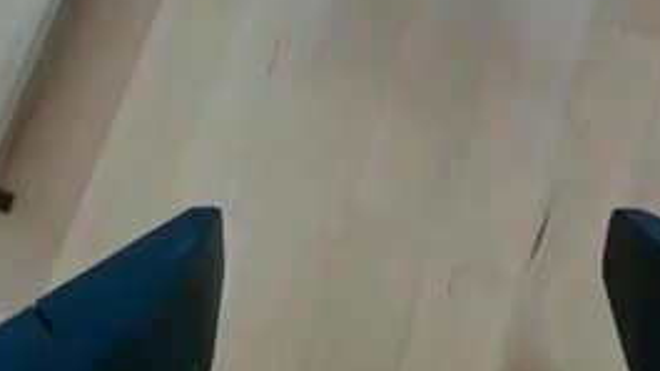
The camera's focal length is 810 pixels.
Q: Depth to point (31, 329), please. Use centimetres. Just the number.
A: 7.2
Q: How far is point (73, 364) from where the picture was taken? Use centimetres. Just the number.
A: 6.7
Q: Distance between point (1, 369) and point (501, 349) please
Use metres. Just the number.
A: 0.366
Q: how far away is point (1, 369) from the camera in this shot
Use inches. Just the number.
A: 2.6
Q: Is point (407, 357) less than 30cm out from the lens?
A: no
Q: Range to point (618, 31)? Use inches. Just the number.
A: 17.1
